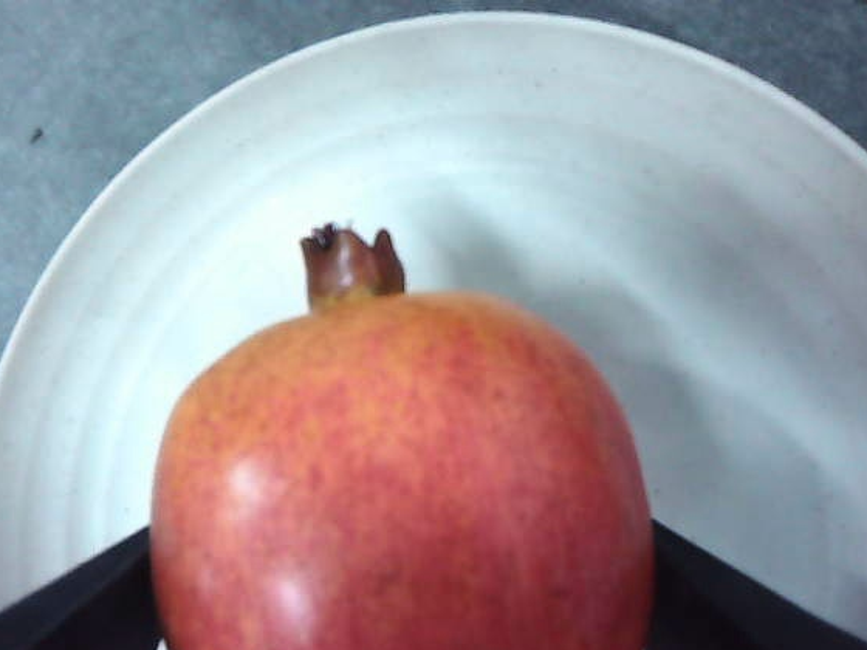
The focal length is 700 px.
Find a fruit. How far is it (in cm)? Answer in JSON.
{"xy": [403, 533], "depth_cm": 7.7}
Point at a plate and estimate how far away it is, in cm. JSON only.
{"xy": [589, 171], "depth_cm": 14.0}
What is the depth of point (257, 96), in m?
0.14
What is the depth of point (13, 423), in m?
0.15
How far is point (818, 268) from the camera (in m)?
0.13
